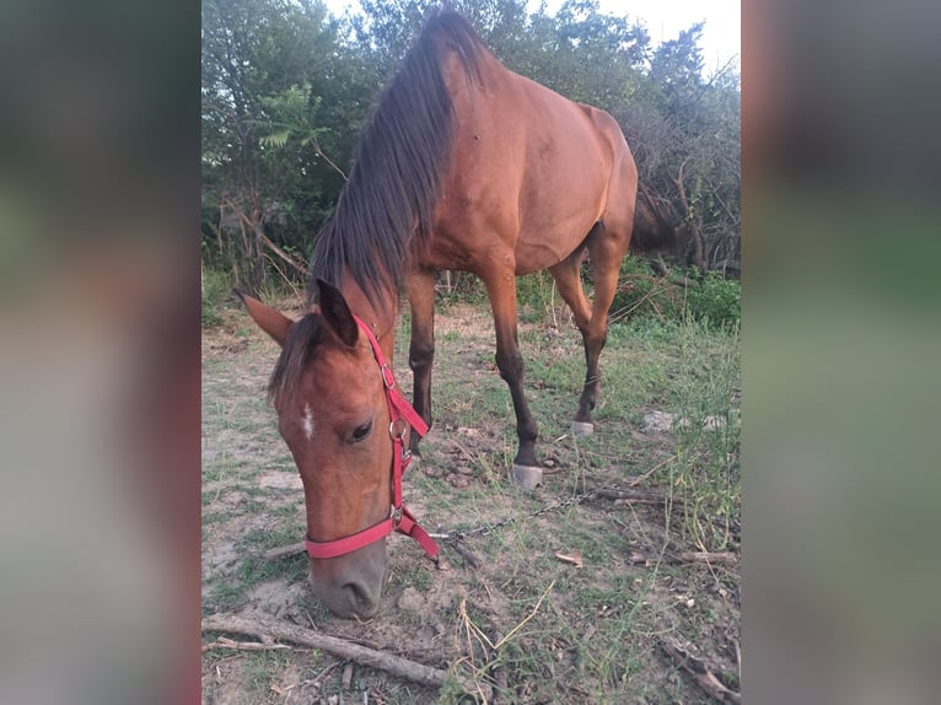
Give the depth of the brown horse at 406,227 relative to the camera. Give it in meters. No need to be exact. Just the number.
1.6

